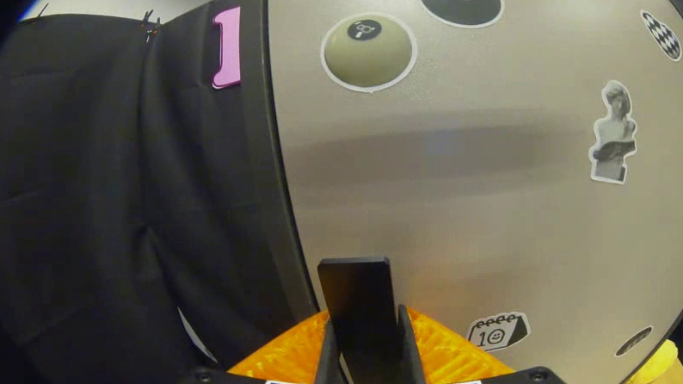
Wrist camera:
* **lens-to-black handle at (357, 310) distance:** 0.107 meters
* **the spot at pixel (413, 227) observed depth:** 0.130 meters
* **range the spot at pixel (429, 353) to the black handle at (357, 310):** 0.037 meters
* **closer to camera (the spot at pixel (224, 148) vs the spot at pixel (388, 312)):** The spot at pixel (388, 312)
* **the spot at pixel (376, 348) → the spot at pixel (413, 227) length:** 0.070 meters
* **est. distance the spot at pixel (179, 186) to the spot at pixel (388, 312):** 0.696 meters
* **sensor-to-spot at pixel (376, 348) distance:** 0.110 meters
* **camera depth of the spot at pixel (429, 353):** 0.083 meters
